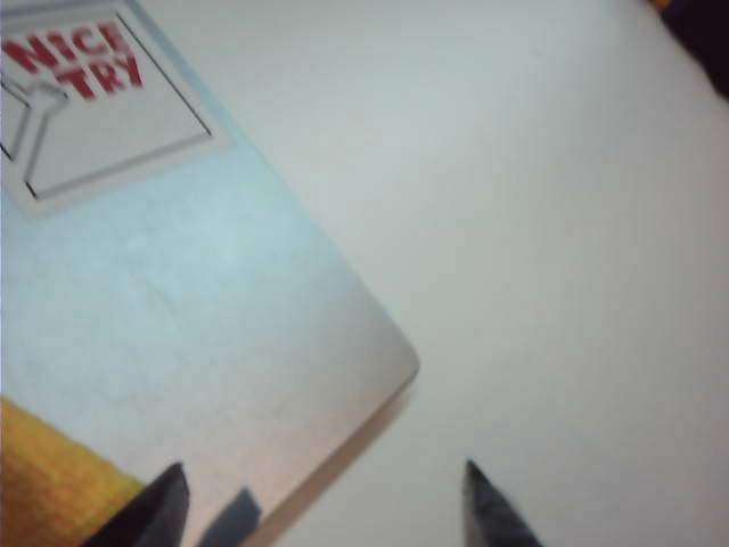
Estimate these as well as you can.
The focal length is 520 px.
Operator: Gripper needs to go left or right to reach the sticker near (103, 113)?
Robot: Left
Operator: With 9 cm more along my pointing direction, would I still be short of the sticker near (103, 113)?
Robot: Yes
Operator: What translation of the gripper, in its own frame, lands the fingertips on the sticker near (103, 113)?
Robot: 10.4 cm to the left / 3.4 cm up / 15.4 cm forward
